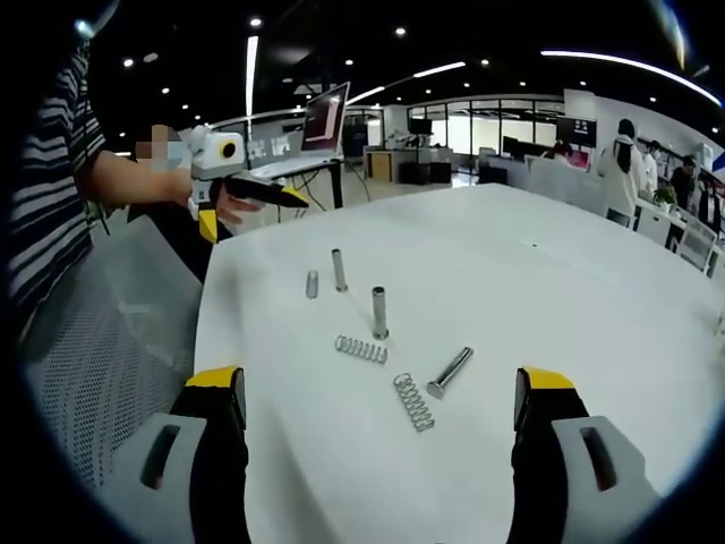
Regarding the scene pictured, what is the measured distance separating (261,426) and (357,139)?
5810mm

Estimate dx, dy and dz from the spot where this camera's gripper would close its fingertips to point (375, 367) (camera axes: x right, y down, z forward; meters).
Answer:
(0.000, 0.029, 0.085)

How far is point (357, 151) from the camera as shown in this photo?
5119mm

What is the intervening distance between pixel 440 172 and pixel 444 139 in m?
1.22

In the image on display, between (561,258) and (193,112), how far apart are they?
21.175 feet

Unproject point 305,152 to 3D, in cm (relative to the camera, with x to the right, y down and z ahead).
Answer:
(-25.6, -45.2, 82.6)

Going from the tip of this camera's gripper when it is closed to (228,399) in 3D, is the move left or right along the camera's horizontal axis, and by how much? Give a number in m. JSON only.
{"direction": "left", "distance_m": 0.058}

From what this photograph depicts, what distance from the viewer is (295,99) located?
4360 mm

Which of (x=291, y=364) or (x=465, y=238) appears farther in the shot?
(x=465, y=238)

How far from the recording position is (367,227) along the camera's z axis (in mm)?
546

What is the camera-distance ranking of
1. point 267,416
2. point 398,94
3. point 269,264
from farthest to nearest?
point 398,94 → point 269,264 → point 267,416

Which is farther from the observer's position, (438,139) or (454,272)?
(438,139)

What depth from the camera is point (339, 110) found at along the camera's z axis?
1.982 ft

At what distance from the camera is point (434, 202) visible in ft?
2.39

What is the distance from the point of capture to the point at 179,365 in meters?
0.21

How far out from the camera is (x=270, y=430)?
151 mm

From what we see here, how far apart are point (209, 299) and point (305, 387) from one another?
0.25 meters

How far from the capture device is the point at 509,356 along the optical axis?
199 millimetres

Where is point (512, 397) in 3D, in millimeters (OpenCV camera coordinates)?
(121, 110, 160)

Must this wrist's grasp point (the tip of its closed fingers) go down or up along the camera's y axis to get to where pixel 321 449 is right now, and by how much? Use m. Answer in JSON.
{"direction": "down", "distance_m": 0.072}

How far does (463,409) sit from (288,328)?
207 mm

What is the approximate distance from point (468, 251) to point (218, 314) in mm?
423

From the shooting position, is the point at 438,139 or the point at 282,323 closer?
the point at 282,323

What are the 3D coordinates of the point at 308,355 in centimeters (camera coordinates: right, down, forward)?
(-6.4, 8.7, 22.7)

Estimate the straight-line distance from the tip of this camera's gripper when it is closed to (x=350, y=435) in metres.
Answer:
0.07

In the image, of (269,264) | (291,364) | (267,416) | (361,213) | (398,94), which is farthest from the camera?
(398,94)

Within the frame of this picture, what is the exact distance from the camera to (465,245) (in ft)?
1.40
